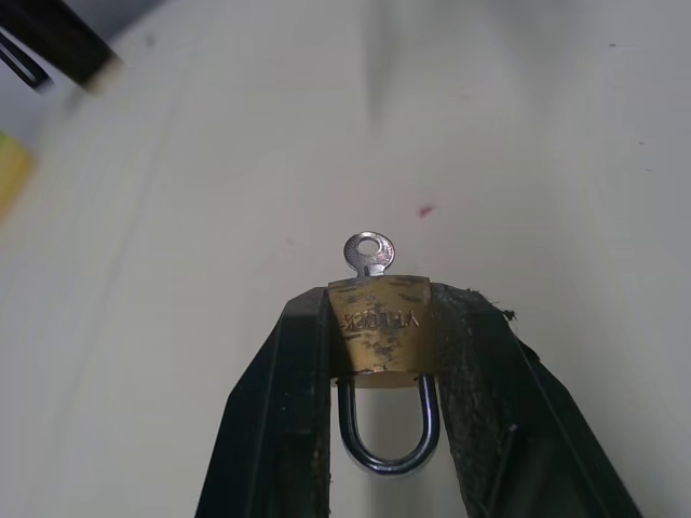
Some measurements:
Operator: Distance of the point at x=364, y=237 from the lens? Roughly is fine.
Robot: 11 cm.
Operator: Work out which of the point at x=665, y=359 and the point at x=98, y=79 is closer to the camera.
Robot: The point at x=665, y=359.
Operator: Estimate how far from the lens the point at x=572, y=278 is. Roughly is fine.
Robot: 12 cm.
